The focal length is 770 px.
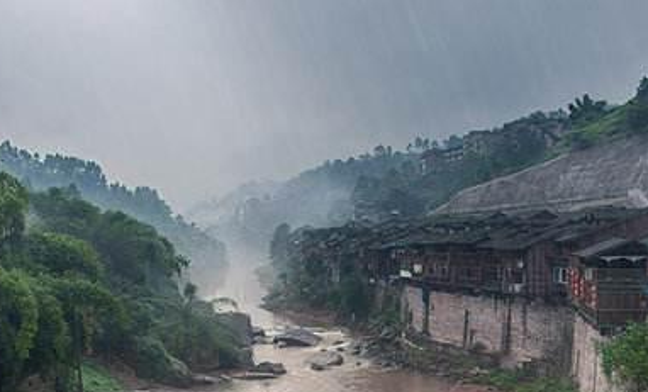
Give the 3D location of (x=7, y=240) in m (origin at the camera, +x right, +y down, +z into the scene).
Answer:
(-15.13, 2.17, 36.42)

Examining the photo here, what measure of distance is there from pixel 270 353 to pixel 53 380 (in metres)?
28.1

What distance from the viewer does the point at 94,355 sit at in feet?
140

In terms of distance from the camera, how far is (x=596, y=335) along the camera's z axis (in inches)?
1408

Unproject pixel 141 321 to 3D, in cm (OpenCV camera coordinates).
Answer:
(-1122, 776, 4641)

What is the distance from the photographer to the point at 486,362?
4819 centimetres

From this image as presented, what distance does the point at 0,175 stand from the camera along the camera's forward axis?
96.3ft

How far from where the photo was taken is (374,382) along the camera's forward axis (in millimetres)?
48593

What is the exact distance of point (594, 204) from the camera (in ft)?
243

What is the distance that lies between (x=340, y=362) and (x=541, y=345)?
16555 millimetres

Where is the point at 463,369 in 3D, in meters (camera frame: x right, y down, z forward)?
(8.87, 11.04, 48.10)

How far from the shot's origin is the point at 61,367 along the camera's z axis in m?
31.2

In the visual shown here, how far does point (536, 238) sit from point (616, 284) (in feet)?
30.9

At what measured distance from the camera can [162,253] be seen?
5363cm

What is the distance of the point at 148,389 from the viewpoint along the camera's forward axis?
42.5 meters

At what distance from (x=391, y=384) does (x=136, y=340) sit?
1613 centimetres
